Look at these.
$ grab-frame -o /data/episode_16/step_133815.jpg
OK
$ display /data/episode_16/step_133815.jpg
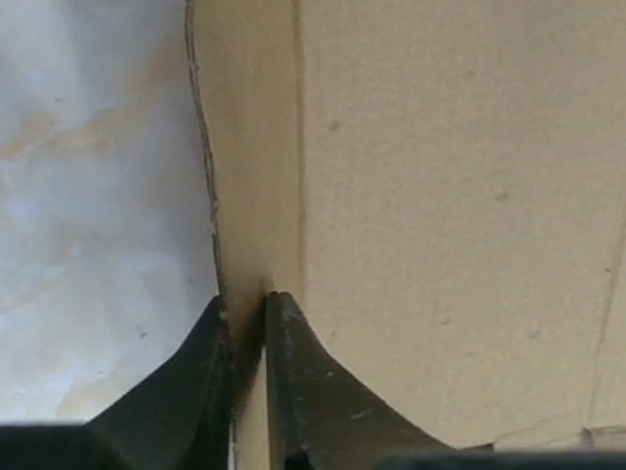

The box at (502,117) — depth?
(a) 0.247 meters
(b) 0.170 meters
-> b
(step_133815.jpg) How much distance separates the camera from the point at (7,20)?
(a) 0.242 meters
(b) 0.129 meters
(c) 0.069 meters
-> b
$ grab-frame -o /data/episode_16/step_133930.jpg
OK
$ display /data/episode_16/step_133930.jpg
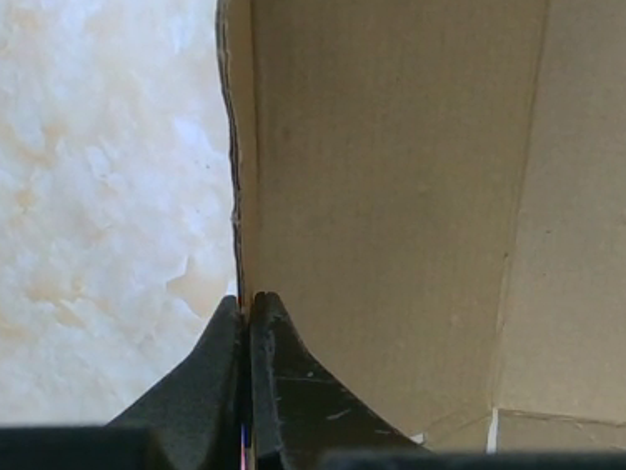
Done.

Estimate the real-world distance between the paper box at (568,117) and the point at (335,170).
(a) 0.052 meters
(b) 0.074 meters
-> b
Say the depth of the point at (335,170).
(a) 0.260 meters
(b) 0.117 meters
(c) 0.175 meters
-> c
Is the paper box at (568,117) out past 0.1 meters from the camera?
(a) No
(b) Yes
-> b
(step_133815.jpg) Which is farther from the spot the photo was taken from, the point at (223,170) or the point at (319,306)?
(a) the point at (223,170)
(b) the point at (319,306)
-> b
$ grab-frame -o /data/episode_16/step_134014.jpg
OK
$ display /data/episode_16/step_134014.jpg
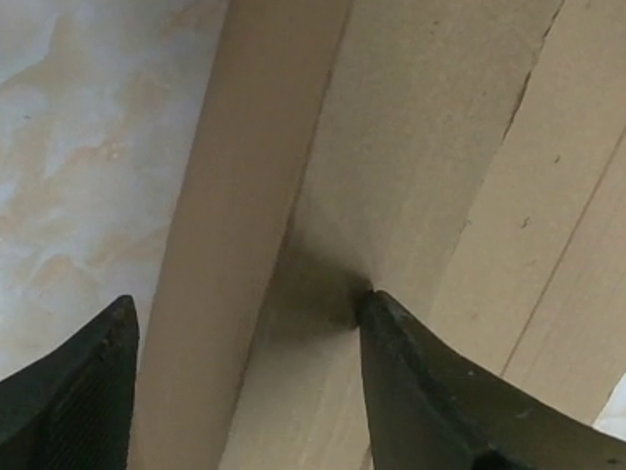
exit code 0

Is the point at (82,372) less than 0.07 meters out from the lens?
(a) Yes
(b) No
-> b
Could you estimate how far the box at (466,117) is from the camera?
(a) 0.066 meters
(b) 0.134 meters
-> b
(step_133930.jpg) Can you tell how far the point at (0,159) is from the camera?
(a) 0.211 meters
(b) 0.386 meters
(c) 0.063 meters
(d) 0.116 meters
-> b
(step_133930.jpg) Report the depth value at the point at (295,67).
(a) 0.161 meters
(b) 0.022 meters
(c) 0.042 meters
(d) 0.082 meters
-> a
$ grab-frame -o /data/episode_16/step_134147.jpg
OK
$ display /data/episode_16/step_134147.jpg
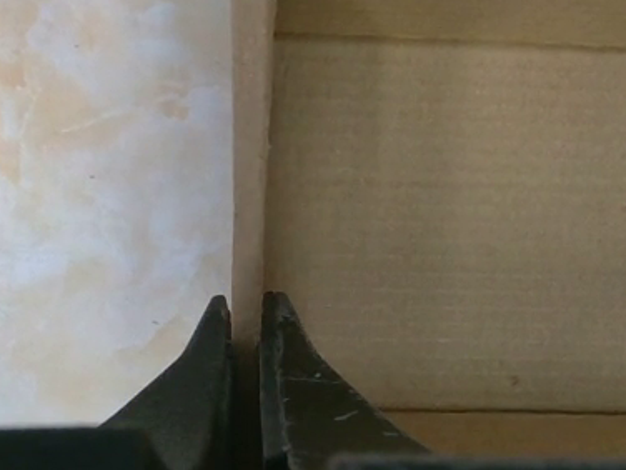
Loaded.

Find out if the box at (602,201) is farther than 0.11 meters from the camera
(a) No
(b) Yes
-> b
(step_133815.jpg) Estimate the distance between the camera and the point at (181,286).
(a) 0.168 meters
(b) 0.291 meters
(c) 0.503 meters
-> a
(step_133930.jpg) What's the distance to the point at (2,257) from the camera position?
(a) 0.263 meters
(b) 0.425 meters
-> b
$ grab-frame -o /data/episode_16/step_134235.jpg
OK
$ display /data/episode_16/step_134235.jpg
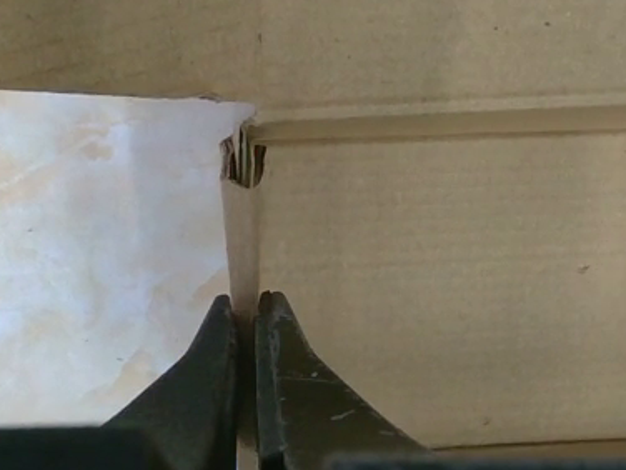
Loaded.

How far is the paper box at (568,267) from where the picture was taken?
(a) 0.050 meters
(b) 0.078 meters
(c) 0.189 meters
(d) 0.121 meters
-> c
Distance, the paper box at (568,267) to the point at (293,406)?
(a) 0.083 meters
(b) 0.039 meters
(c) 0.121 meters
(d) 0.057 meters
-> c
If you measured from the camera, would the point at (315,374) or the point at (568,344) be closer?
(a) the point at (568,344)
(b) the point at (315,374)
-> b
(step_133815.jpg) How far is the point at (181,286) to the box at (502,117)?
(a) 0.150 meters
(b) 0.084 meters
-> b
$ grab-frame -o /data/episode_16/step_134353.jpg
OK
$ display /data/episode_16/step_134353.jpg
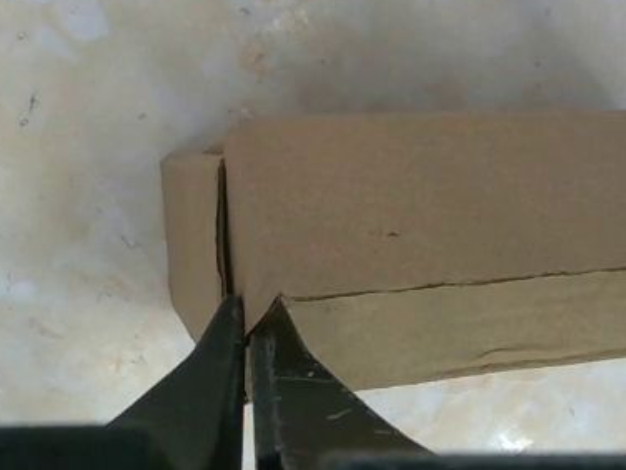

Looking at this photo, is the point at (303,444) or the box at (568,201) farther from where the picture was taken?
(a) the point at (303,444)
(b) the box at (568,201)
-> b
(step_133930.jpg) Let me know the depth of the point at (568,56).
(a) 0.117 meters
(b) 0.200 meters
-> b
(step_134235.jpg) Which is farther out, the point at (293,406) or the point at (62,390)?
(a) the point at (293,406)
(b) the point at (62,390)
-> b
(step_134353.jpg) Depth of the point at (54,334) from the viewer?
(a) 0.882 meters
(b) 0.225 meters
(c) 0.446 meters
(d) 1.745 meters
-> b
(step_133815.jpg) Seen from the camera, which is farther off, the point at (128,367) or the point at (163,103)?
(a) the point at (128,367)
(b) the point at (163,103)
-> a
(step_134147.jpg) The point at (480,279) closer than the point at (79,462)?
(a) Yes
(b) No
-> b
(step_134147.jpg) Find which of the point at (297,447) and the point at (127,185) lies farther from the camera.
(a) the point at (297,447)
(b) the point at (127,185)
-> b
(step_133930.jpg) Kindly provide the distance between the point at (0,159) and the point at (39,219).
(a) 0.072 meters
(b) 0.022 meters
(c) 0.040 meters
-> c
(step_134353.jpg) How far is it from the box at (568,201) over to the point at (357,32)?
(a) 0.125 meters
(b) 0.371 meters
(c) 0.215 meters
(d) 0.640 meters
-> a
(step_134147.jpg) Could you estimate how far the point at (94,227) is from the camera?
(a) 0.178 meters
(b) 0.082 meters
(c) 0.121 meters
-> a
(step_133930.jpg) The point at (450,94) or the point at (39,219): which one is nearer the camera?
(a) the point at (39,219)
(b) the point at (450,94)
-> b
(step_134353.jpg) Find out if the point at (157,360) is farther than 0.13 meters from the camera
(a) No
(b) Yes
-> b
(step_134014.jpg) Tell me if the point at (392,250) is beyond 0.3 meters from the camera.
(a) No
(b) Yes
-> a
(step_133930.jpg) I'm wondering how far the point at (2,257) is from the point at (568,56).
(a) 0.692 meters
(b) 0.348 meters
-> b
